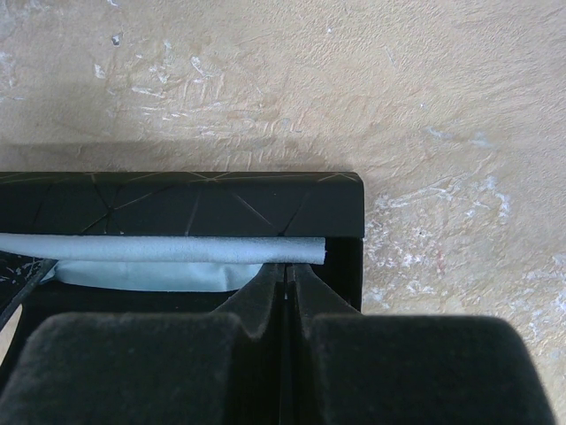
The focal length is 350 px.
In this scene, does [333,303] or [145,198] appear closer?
[333,303]

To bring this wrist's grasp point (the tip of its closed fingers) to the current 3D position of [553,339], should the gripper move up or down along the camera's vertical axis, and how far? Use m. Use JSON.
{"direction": "down", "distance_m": 0.041}

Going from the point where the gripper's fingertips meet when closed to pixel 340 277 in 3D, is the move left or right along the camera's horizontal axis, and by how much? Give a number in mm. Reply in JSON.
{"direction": "right", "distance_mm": 22}

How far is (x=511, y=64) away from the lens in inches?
4.95

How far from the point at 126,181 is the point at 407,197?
108mm

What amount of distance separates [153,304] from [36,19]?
0.121m

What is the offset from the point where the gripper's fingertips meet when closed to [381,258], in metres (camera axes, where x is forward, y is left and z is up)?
(0.002, -0.042, -0.002)

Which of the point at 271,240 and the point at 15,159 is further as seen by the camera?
the point at 15,159

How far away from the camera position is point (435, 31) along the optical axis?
12.4 cm

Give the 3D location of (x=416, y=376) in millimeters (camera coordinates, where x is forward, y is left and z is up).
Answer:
(31, -11, -14)

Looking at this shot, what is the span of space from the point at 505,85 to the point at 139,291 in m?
0.168

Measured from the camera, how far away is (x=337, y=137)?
0.452 ft

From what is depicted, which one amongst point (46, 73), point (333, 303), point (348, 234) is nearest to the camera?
point (333, 303)

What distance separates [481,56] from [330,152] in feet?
0.213

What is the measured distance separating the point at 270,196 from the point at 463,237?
87 millimetres

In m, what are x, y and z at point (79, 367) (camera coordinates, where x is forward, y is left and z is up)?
(0.032, 0.019, -0.014)

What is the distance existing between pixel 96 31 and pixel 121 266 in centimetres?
9.3

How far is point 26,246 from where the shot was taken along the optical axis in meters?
0.127

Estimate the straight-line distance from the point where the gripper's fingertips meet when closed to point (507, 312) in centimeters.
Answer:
10.4

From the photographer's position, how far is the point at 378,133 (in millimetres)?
136

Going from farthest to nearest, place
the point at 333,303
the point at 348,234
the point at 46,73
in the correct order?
the point at 46,73
the point at 348,234
the point at 333,303

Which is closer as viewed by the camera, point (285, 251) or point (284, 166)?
point (285, 251)

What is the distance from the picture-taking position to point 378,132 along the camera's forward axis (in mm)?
136

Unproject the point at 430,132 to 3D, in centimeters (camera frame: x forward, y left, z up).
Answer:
(13.5, -5.5, 3.3)

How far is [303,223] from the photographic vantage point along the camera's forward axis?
0.118 metres

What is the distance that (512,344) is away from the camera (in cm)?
3.3

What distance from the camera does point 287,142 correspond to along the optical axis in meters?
0.140
